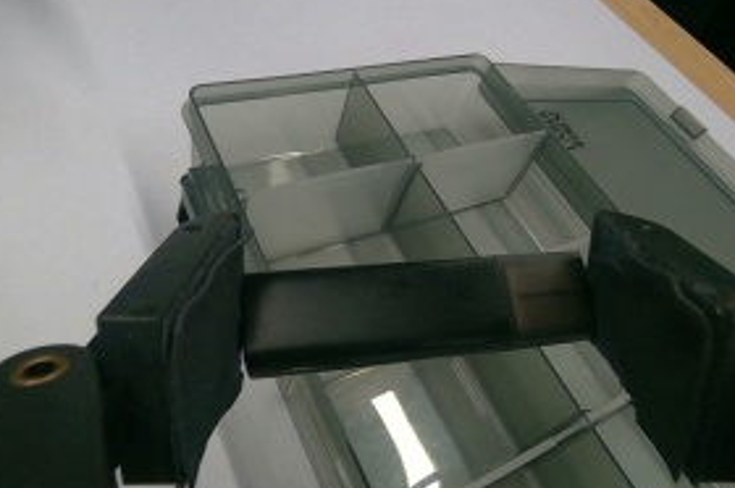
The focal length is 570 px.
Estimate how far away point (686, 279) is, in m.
0.069
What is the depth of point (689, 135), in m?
0.318
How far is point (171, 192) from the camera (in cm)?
21.4
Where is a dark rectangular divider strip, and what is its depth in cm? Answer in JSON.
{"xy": [410, 316], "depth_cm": 8.4}
